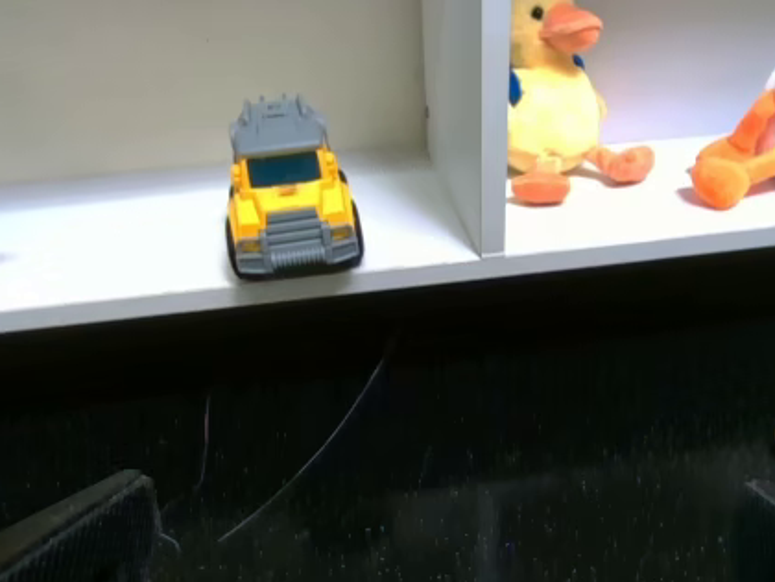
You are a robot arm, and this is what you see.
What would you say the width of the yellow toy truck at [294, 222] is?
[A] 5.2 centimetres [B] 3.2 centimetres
A

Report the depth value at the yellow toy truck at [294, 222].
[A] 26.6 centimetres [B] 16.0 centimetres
A

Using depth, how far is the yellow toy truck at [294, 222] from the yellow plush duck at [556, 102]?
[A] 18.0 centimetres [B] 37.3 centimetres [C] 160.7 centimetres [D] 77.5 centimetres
A

